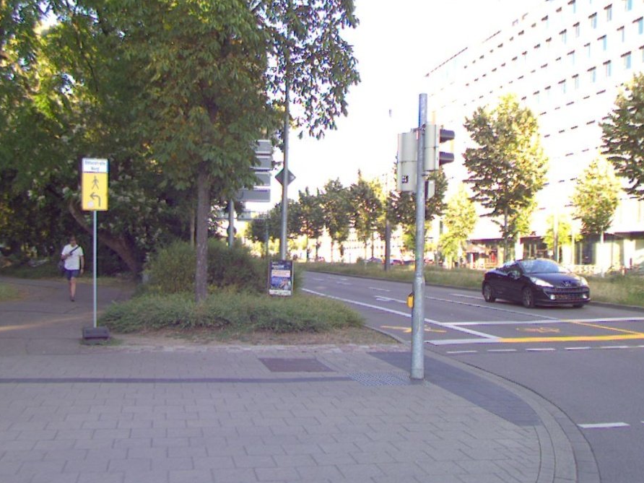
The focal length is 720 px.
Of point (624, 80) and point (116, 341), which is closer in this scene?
point (116, 341)

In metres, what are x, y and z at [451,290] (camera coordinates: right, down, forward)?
(4.93, 1.81, 27.89)

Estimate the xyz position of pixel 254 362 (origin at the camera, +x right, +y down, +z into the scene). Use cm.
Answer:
(-95, 161, 983)

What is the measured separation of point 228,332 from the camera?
12.4 meters

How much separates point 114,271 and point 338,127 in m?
22.1

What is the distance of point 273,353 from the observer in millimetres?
10739

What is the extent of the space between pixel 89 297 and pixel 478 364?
14042 millimetres

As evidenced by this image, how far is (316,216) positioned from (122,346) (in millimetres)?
47562

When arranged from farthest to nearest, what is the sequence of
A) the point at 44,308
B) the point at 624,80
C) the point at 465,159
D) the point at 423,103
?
the point at 465,159 > the point at 624,80 > the point at 44,308 > the point at 423,103

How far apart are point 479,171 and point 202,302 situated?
760 inches

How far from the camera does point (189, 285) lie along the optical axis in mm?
16565

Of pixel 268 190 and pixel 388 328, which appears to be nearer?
pixel 388 328

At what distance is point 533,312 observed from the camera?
761 inches

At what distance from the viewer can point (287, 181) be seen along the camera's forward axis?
18.3 meters

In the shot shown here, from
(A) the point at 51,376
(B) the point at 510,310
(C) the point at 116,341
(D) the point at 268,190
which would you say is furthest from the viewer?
(D) the point at 268,190

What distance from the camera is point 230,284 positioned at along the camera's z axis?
17.6 m

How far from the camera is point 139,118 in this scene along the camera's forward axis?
14.3 metres

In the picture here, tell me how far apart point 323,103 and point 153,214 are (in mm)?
16567

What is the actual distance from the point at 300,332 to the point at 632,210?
67.6 metres

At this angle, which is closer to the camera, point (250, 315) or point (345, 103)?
point (250, 315)

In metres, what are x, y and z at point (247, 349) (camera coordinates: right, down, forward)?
(-1.17, 1.62, 11.06)

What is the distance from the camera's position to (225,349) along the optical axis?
11.0m

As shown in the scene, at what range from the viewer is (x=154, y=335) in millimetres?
12169
